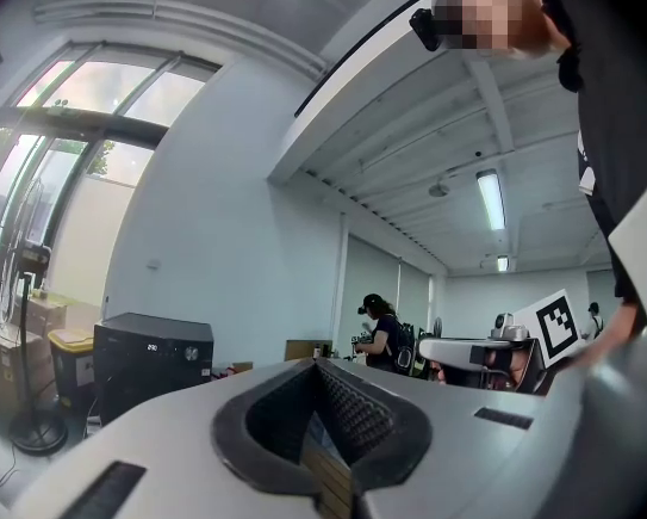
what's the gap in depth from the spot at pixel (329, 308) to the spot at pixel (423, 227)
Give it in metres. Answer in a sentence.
Depth-wise, the spot at pixel (423, 227) exceeds the spot at pixel (329, 308) by 0.89 meters.
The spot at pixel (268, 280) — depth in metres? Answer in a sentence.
The z-distance from the camera to the spot at pixel (268, 280) is 1.73 meters.
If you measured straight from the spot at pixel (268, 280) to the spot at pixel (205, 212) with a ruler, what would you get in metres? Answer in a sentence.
Going straight from the spot at pixel (268, 280) to the spot at pixel (205, 212) covers 0.88 meters.
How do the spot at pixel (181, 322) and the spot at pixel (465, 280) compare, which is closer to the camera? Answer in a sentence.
Between the spot at pixel (181, 322) and the spot at pixel (465, 280), the one closer to the camera is the spot at pixel (181, 322).
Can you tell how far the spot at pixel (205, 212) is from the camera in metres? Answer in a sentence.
The distance between the lens and the spot at pixel (205, 212) is 1.42 meters.
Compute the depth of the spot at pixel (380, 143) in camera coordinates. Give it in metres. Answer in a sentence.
The camera depth at the spot at pixel (380, 143) is 1.59 meters.
